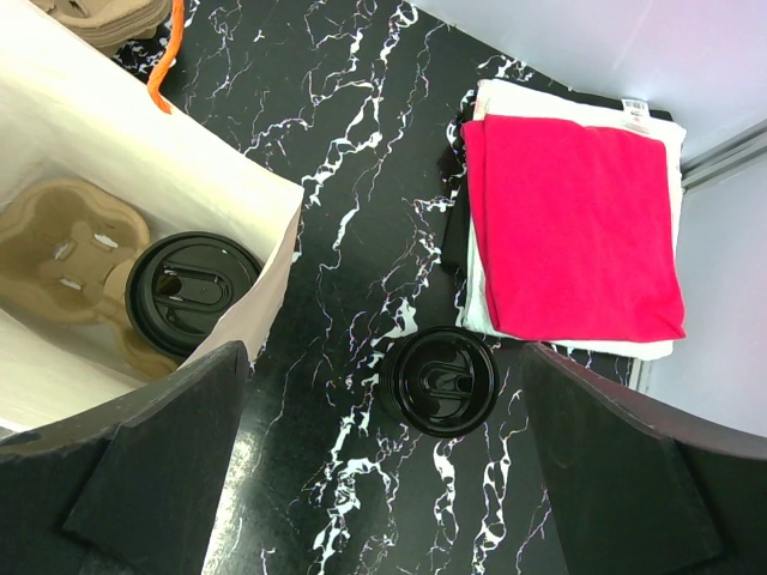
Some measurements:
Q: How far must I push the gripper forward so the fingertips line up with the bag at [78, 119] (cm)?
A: about 14 centimeters
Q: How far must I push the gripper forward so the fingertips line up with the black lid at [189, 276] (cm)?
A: about 12 centimeters
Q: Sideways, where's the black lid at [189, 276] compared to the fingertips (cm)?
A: 12 centimeters to the left
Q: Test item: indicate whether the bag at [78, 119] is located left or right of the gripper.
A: left
